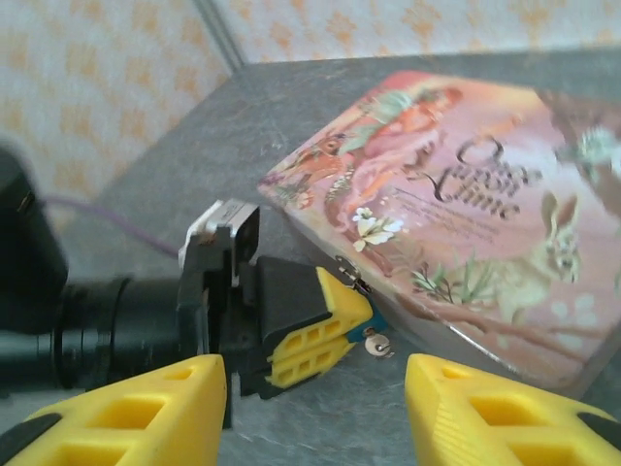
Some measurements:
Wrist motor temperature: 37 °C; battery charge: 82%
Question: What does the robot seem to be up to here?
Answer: It seems to be working at the metal clasp on the front of a decorated box, perhaps to open or close it.

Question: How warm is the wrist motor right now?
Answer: 37 °C

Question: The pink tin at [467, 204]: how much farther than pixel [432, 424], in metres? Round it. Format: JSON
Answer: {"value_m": 0.14}

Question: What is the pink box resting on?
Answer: A grey surface

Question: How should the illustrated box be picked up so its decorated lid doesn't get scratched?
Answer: Gently, by its sides

